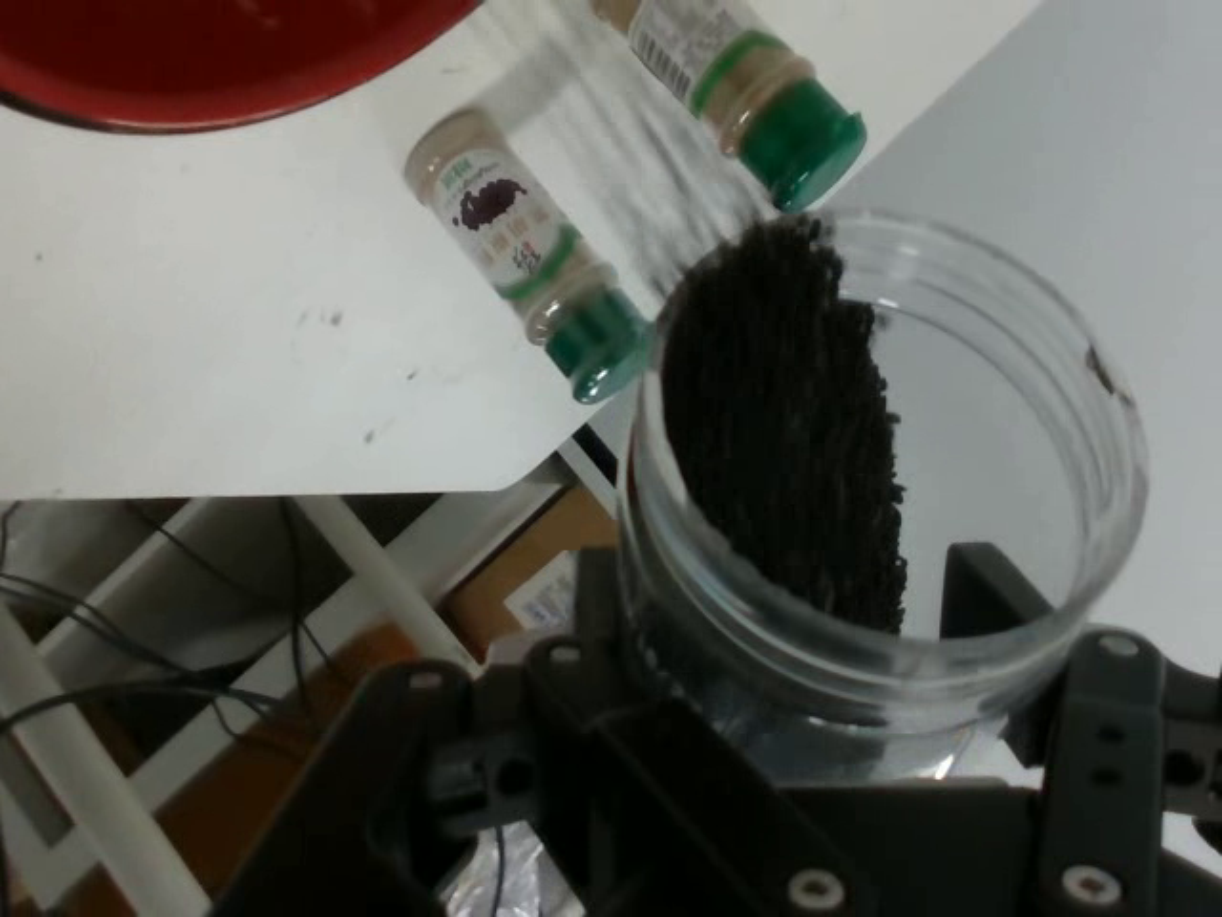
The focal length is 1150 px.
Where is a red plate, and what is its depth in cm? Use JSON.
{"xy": [138, 65], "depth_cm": 20.3}
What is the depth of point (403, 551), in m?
1.271
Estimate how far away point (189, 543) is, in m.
1.355
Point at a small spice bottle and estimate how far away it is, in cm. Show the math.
Pixel: (569, 304)
Edges: (432, 128), (629, 379)
Span in pixels = sqrt((629 - 432)**2 + (379 - 128)**2) = 319 px
Actual span ~ 10.7 cm
Distance from the camera = focal length * actual span / span in pixels = 1150 * 10.7 / 319 = 38.6 cm
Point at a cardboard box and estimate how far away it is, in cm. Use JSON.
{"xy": [520, 591], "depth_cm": 138.8}
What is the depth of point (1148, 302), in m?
0.864
